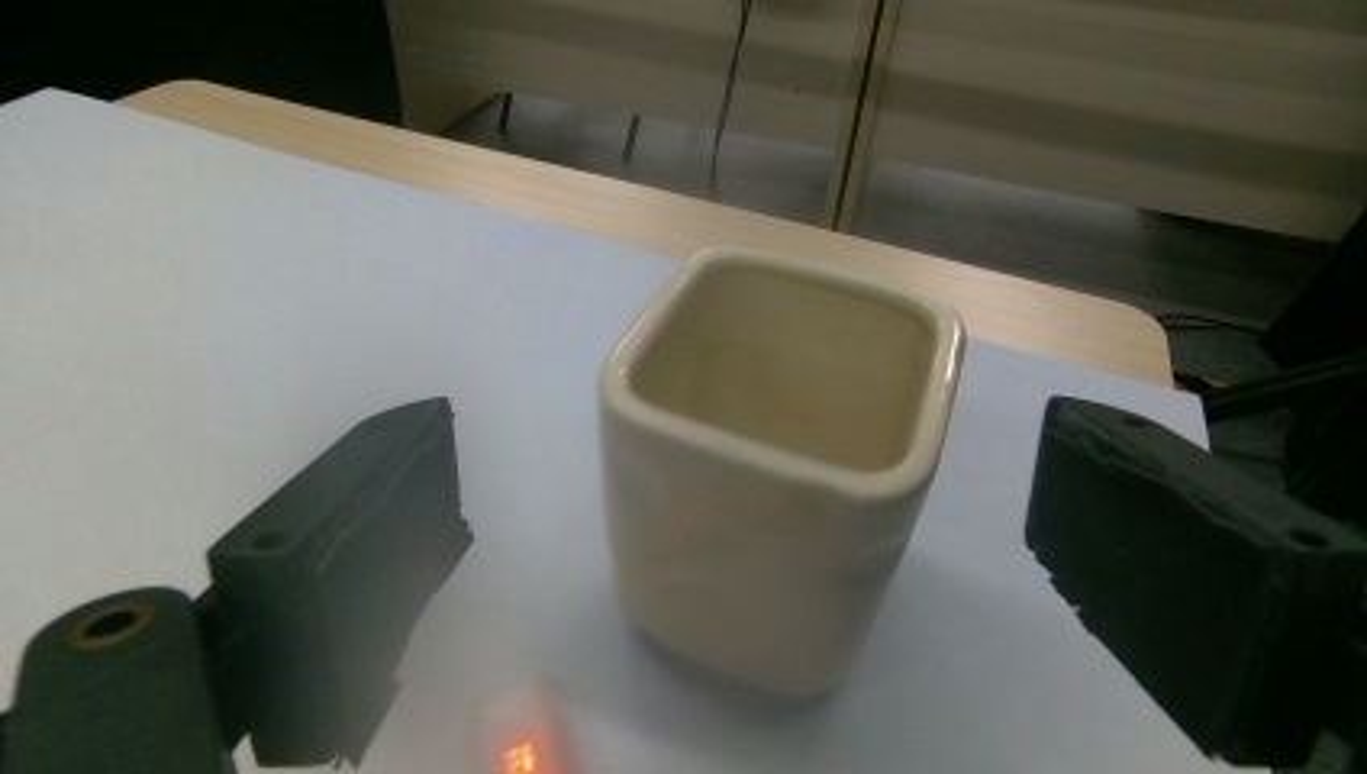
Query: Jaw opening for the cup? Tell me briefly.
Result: Close to 7.4 cm.
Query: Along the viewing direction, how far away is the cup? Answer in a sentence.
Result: I'd estimate 14.8 cm.
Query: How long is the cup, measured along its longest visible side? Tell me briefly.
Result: Around 12.5 cm, longest side.
